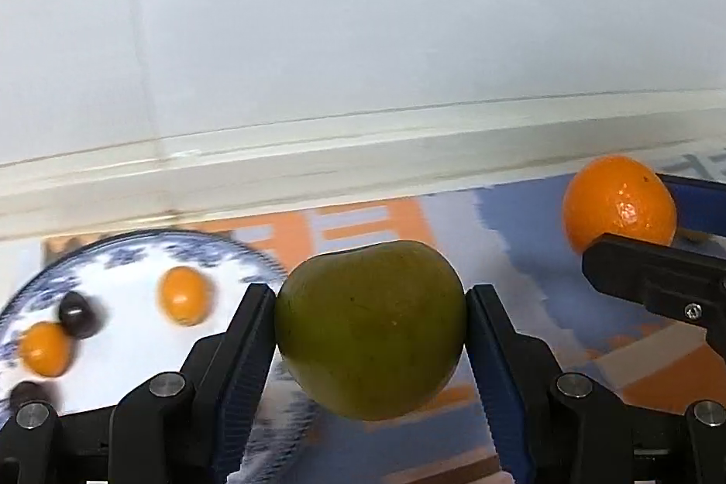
Question: To have a horizontal scan of the image reach the orange at 614,194 before the green fruit at 368,324, should it begin at the left or right edge?
Answer: Right.

Question: To increase the gap between the green fruit at 368,324 and the orange at 614,194 by moving only the green fruit at 368,324, do I sweep it right or left in the image?
Answer: Left.

